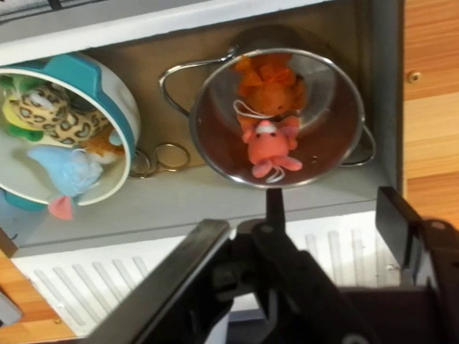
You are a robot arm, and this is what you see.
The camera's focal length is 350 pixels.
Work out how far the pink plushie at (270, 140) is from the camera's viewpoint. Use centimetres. About 29.1 centimetres.
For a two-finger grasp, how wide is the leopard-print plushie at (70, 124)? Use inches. About 1.3 inches.
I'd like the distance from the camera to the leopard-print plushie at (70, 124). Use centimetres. About 26.4 centimetres.
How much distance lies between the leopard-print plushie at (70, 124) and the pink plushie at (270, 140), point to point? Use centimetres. About 15.3 centimetres.
